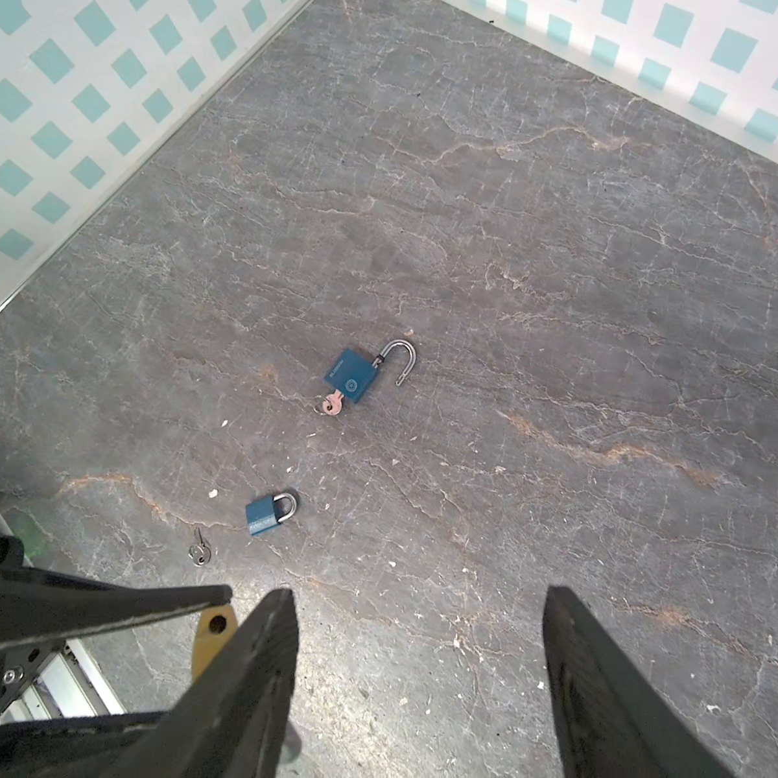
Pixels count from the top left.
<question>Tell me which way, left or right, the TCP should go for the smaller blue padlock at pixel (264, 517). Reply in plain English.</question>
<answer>Relative to the end effector, the smaller blue padlock at pixel (264, 517) falls on the left.</answer>
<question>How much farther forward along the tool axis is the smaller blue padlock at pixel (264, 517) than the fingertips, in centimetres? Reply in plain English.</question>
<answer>The forward distance from the fingertips along the gripper's axis to the smaller blue padlock at pixel (264, 517) is 21.7 centimetres.</answer>
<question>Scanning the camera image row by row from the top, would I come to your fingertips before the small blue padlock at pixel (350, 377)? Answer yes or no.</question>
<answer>No.</answer>
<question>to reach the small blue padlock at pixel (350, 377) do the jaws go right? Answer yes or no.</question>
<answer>No</answer>
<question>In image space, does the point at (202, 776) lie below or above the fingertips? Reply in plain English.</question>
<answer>The point at (202, 776) appears below the fingertips in the frame.</answer>
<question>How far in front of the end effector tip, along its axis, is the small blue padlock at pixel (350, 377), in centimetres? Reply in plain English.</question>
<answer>For the fingertips to be even with the small blue padlock at pixel (350, 377), the arm must advance 28.6 centimetres.</answer>
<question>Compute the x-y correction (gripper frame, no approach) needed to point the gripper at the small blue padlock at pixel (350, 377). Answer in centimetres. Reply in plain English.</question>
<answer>In the gripper's frame, pointing the fingers straight at the small blue padlock at pixel (350, 377) calls for a shift of 5.8 centimetres to the left and 9.1 centimetres down.</answer>
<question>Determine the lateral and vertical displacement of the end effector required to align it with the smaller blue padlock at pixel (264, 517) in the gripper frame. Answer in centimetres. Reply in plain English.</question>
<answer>The in-plane displacement from the gripper axis to the smaller blue padlock at pixel (264, 517) amounts to 12.8 centimetres to the left and 18.0 centimetres down.</answer>
